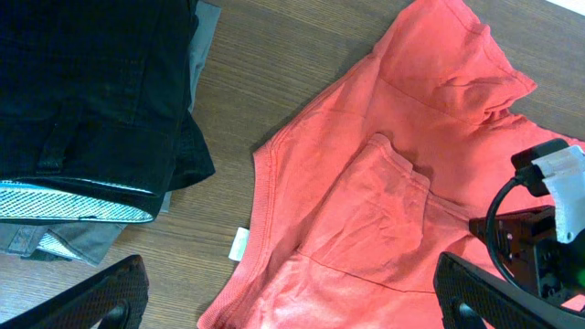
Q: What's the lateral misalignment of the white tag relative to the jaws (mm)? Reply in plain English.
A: 57 mm left, roughly.
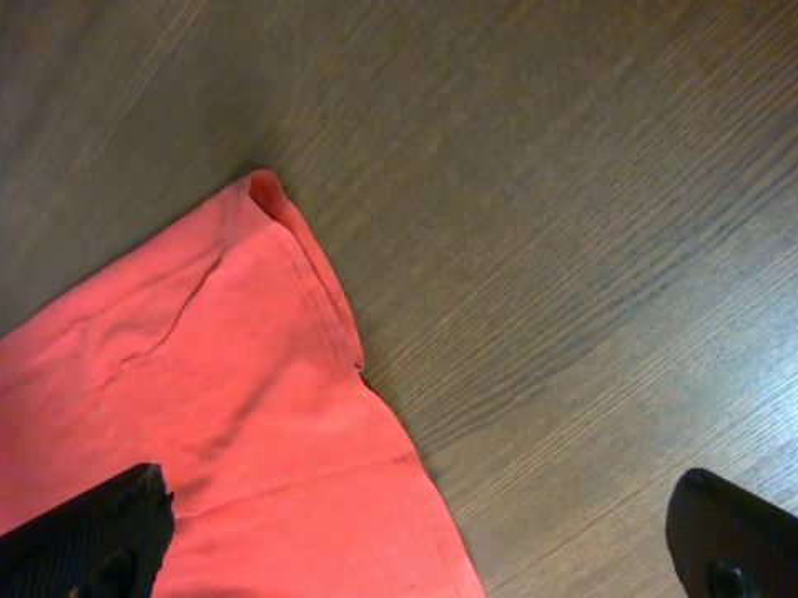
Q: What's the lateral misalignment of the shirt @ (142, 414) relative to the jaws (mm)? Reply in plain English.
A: 176 mm left, roughly.
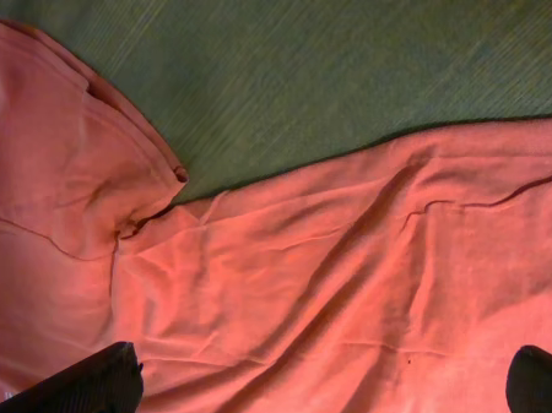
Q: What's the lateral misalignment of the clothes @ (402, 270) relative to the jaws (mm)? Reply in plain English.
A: 56 mm right, roughly.
